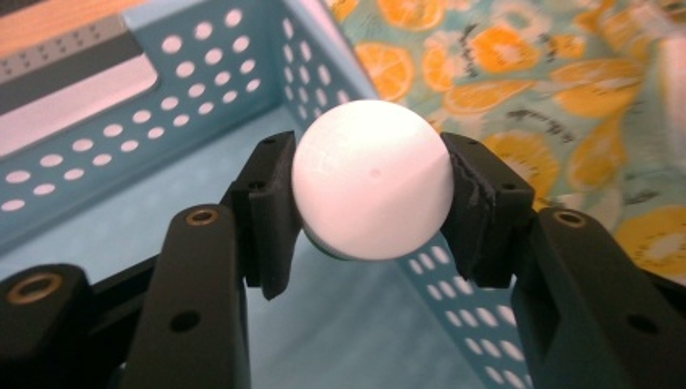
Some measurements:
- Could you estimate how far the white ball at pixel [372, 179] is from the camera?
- 3.1in.
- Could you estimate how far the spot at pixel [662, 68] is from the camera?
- 5.5in.
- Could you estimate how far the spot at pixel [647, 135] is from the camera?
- 5.8in.
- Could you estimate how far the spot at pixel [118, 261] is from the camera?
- 7.3in.
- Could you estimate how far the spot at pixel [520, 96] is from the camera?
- 7.0in.
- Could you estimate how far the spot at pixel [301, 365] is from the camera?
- 6.9in.
